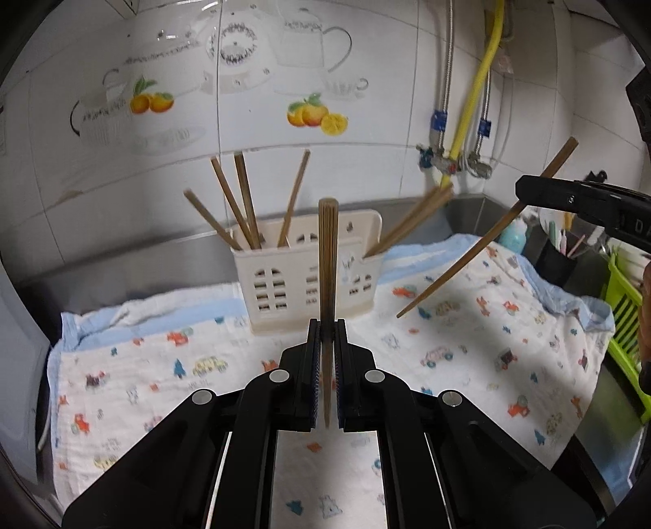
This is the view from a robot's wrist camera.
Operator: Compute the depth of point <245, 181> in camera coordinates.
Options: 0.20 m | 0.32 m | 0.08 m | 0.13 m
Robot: 0.20 m
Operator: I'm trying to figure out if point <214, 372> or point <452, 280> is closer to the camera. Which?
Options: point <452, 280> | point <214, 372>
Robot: point <214, 372>
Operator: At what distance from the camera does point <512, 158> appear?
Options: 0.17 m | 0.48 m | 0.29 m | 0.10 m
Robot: 0.48 m
